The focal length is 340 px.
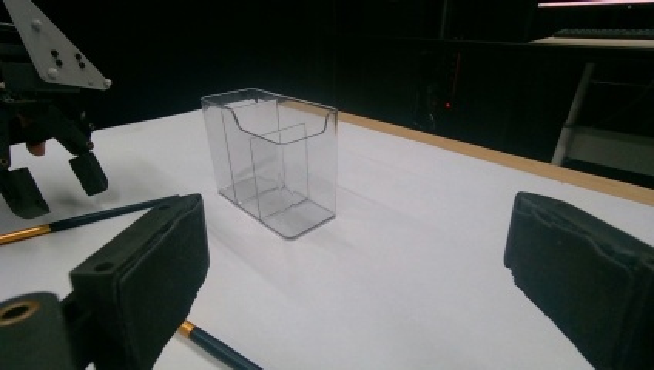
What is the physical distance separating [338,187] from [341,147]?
125mm

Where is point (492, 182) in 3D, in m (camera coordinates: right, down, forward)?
(0.187, -0.003, 0.377)

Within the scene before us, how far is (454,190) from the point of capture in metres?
0.362

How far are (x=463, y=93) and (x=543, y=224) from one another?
2.075m

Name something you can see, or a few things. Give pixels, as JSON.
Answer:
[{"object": "clear divided box", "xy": [270, 162]}]

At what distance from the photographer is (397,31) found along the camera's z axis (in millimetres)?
1591

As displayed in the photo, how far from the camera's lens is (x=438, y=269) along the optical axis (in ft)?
0.831

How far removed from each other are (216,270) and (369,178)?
20.3cm

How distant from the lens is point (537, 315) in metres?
0.213

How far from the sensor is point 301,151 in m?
0.254

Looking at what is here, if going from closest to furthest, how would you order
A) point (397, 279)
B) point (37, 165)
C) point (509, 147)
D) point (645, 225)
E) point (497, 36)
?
1. point (397, 279)
2. point (645, 225)
3. point (37, 165)
4. point (497, 36)
5. point (509, 147)

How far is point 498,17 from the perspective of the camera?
1467 millimetres

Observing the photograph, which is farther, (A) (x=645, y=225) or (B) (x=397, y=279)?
(A) (x=645, y=225)

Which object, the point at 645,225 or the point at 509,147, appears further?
the point at 509,147

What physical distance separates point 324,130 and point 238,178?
10.0cm

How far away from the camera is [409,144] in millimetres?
484

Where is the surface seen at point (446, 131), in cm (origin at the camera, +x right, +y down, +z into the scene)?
(76.0, -33.6, 211.9)

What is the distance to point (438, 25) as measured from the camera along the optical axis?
1861 millimetres
